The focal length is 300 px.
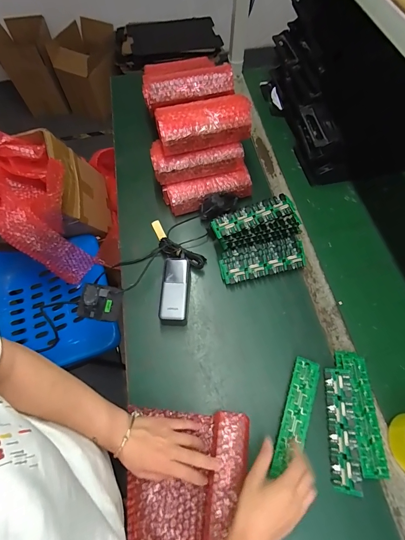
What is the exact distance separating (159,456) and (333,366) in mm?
348

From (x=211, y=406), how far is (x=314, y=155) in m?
0.611

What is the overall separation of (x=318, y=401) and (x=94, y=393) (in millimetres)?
392

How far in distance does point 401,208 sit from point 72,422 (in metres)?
0.867

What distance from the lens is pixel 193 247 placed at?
69.5 centimetres

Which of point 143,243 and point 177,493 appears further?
point 143,243

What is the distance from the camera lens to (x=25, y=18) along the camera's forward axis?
1809mm

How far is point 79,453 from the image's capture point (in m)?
0.413

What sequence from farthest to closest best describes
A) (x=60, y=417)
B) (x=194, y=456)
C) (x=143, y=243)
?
(x=143, y=243) > (x=194, y=456) > (x=60, y=417)

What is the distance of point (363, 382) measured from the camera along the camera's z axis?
56.3 cm

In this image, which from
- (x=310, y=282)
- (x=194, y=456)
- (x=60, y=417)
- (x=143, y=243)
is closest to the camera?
(x=60, y=417)

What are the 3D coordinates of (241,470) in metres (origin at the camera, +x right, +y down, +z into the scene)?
(0.059, 0.299, 0.480)

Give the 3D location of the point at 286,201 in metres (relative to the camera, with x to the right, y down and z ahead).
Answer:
(0.184, -0.154, 0.636)

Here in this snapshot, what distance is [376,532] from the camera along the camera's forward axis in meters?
0.506

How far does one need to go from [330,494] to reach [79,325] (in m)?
0.746

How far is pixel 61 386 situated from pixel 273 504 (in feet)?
1.050

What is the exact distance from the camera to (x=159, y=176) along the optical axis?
666 mm

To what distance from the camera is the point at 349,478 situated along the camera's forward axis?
0.510 m

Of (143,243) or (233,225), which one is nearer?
(233,225)

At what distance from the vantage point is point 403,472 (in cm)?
52.4

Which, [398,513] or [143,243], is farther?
[143,243]

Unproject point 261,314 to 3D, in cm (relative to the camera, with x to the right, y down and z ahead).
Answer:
(12.3, 8.7, 62.5)

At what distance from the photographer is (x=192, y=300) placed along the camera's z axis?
643 millimetres
